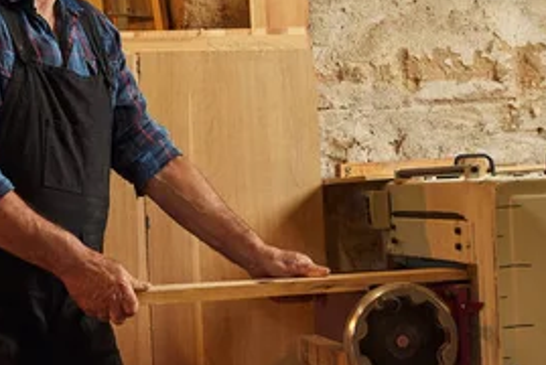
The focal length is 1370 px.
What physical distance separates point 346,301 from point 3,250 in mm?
648

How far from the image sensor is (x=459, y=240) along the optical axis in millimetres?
2432

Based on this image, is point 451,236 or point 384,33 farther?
point 384,33

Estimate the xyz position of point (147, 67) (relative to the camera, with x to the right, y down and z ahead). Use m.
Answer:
(-0.28, -0.25, 2.99)

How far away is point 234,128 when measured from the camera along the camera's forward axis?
10.0 ft

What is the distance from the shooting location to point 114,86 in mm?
2612

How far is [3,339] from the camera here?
2348mm

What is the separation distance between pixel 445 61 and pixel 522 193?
42.3 inches

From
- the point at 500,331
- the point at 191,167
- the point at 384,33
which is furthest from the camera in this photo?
the point at 384,33

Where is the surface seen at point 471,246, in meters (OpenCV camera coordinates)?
(0.34, 0.11, 2.38)

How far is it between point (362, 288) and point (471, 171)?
0.41 metres

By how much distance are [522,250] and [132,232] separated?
3.28 feet

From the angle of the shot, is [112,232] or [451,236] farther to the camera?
[112,232]

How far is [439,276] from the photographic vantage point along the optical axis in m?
2.39

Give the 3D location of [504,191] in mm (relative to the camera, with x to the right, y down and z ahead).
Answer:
(387, 15, 2291)

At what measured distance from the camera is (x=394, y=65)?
10.8ft

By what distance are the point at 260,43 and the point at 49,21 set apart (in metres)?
0.69

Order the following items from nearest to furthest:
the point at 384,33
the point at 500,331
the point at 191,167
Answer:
the point at 500,331
the point at 191,167
the point at 384,33

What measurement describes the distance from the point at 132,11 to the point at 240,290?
1160mm

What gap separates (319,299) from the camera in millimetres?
2566

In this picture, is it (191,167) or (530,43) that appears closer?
(191,167)

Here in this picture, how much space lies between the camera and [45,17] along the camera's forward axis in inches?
99.1

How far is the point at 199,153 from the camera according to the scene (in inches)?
119
